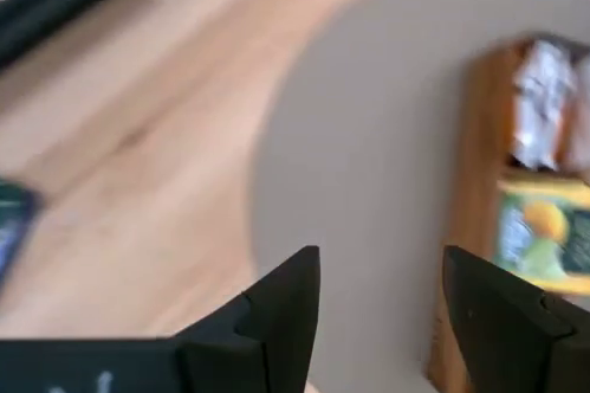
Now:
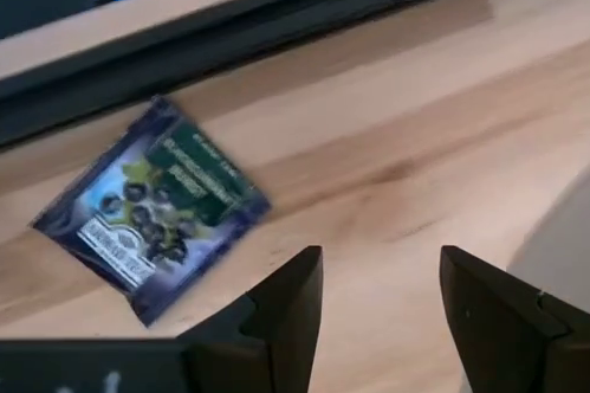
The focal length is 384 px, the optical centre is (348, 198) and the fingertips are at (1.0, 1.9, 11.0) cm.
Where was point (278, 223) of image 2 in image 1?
[59, 208]
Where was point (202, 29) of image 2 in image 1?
out of view
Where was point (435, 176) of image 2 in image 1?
[165, 130]
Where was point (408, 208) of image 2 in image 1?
[153, 161]
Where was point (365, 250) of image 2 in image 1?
[137, 202]
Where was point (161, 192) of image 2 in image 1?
out of view
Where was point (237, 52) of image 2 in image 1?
out of view
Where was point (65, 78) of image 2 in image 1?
out of view
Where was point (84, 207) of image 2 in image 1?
out of view
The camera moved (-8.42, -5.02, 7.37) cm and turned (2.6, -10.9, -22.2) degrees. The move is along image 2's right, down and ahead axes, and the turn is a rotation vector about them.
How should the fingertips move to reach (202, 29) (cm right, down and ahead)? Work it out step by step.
In image 1: out of view, so can't triangulate
Estimated depth ≈ 14.5 cm
Right of the camera = (x - centre x) · depth / focal length = (202 - 348) · 14.5 / 384 = -5.5 cm
Down from the camera = (y - centre y) · depth / focal length = (29 - 198) · 14.5 / 384 = -6.4 cm
Offset = (right, down, depth) - fingertips = (-5.5, -6.4, 14.5) - (1.0, 1.9, 11.0) = (-6.5, -8.3, 3.5) cm
Between the fingers? no
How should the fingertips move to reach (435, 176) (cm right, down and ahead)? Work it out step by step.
In image 1: (165, 130)
Lens distortion: small
Without the rotation = (165, 130) rotated by (-2.6, 10.9, 22.2) degrees = (280, 105)
Parallax in x = 280 - 435 = -155 px
Pixels from centre = 280 - 348 = -68 px
Depth = (focal length · move right - pixels from centre · move ahead) / parallax = (384 · (-8.42) - (-68) · 7.37) / (-155) = (-3233.28 - (-501.16)) / (-155) = -2732.12 / (-155) = 17.6 cm
Right of the camera = (x - centre x) · depth / focal length = (435 - 348) · 17.6 / 384 = 4.0 cm
Down from the camera = (y - centre y) · depth / focal length = (176 - 198) · 17.6 / 384 = -1.0 cm
Offset = (right, down, depth) - fingertips = (4.0, -1.0, 17.6) - (1.0, 1.9, 11.0) = (3.0, -2.9, 6.6) cm
Between the fingers? no
